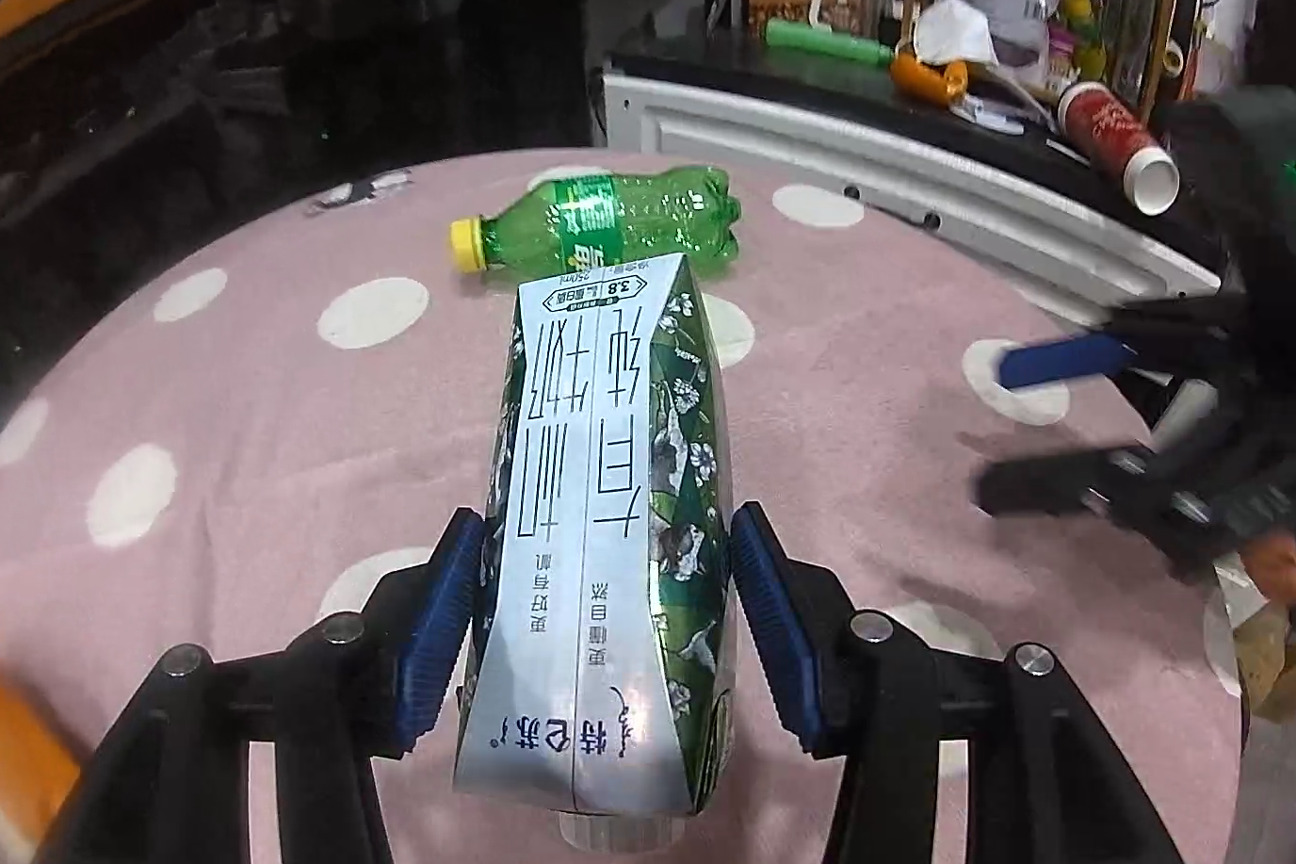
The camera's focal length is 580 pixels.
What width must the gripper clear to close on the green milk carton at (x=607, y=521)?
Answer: Looks like 4.8 cm.
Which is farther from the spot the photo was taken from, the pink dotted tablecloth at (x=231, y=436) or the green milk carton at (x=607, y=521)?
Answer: Looks like the pink dotted tablecloth.
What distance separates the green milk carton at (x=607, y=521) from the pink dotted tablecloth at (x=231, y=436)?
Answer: 25.2 cm
